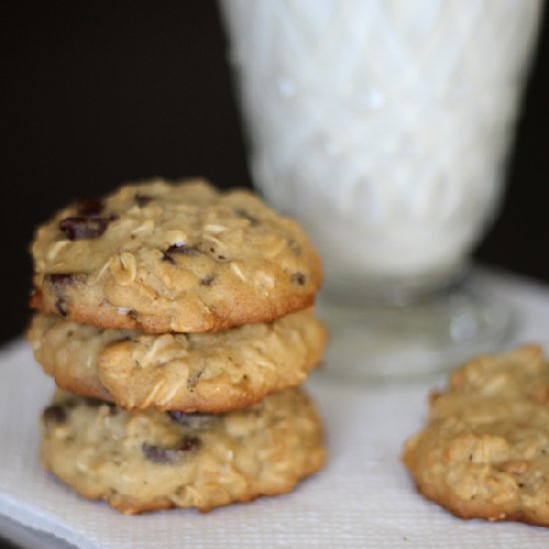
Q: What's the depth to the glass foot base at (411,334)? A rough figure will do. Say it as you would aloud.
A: forty-seven centimetres
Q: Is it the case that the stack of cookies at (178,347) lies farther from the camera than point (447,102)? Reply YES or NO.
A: NO
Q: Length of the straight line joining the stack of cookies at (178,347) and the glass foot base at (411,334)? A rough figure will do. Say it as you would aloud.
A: twelve centimetres
